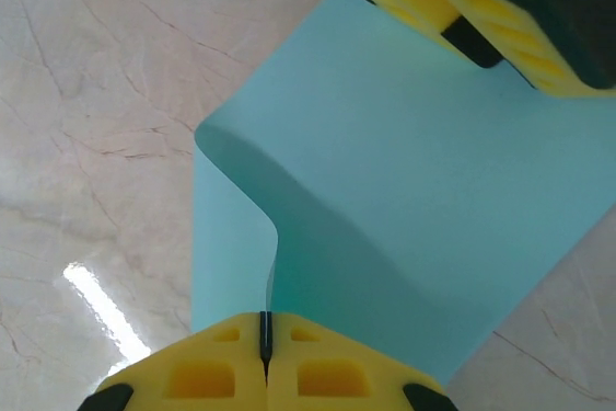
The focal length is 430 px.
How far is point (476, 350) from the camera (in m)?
0.107
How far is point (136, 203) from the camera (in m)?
0.134
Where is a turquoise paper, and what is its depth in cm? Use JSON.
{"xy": [422, 184], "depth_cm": 11.7}
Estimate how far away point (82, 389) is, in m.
0.128
